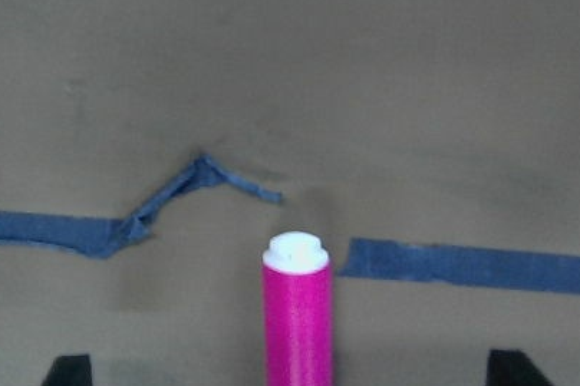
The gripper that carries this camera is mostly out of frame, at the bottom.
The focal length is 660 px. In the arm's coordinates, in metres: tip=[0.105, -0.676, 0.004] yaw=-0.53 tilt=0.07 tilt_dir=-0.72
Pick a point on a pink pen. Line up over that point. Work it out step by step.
Pink pen: at (296, 260)
Going straight down, the gripper lands at: (287, 375)
Offset right in the image ≈ 0.001 m
Offset up in the image ≈ 0.030 m
Image right, in the arm's axes = (cos(yaw), sin(yaw)) = (cos(-0.53), sin(-0.53)) = (0.863, -0.506)
Image up, in the arm's axes = (-sin(yaw), cos(yaw)) = (0.506, 0.863)
Move = offset right × image right + offset up × image up = 0.001 × (0.863, -0.506) + 0.030 × (0.506, 0.863) = (0.016, 0.025) m
Target = tip + move = (0.105, -0.676) + (0.016, 0.025) = (0.121, -0.651) m
Length of the move = √(0.016² + 0.025²) = 0.030 m
Lined up before moving (within 0.02 m)? 0.030 ≥ 0.02, so no
